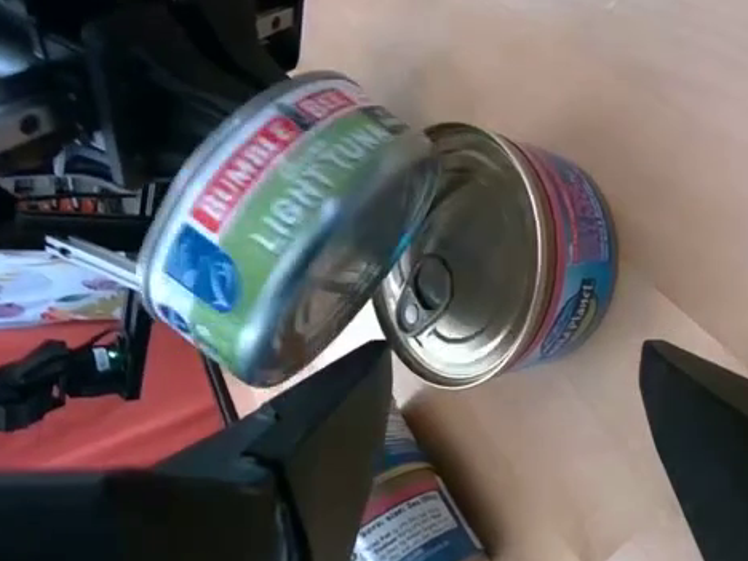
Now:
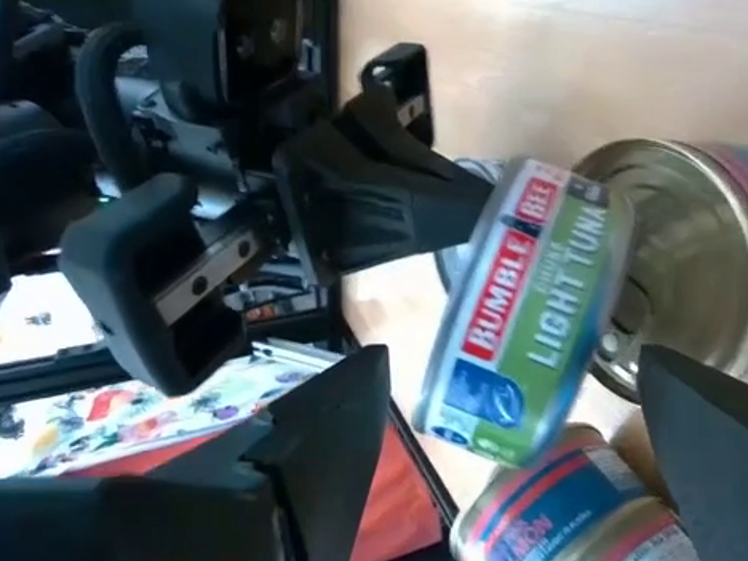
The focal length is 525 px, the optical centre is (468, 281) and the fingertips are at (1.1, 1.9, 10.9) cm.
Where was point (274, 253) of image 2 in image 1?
[78, 139]
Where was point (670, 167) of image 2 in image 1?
[491, 158]
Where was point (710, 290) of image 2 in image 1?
[501, 282]
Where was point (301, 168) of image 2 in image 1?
[124, 53]
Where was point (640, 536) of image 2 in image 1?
[401, 497]
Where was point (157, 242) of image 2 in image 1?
out of view
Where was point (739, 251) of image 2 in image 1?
[531, 250]
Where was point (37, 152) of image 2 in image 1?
out of view
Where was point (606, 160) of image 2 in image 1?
[441, 138]
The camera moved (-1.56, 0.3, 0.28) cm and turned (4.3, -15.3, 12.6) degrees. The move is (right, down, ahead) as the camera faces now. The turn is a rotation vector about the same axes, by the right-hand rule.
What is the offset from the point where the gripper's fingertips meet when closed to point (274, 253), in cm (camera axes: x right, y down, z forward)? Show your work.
Match in image 1: (78, 139)
Lens distortion: too large to triangulate
Estimated depth ≈ 19.5 cm
Right of the camera = (x − centre x) × depth ÷ focal length = (274 − 468) × 19.5 ÷ 525 = -7.2 cm
Down from the camera = (y − centre y) × depth ÷ focal length = (253 − 281) × 19.5 ÷ 525 = -1.0 cm
From the fingertips = (right, down, depth) − fingertips = (-7.2, -1.0, 19.5) − (1.1, 1.9, 10.9) = (-8.3, -2.9, 8.6) cm
Is that point where the fingertips would close? no
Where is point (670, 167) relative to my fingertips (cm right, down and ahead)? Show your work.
Match in image 1: (491, 158)
Lens distortion: small
Corrected for the turn = (491, 158) rotated by (-4.3, 15.3, -12.6) degrees = (609, 177)
Shift in x = 609 − 670 = -61 px
Pixels from centre = 609 − 468 = 141 px
Depth = (focal length × move right − pixels from centre × move ahead) ÷ shift = (525 × (-1.56) − 141 × 0.28) ÷ (-61) = (-819 − 39.48) ÷ (-61) = -858.48 ÷ (-61) = 14.1 cm
Right of the camera = (x − centre x) × depth ÷ focal length = (670 − 468) × 14.1 ÷ 525 = 5.4 cm
Down from the camera = (y − centre y) × depth ÷ focal length = (167 − 281) × 14.1 ÷ 525 = -3.1 cm
From the fingertips = (right, down, depth) − fingertips = (5.4, -3.1, 14.1) − (1.1, 1.9, 10.9) = (4.3, -5.0, 3.2) cm
Is that point where the fingertips would close? no
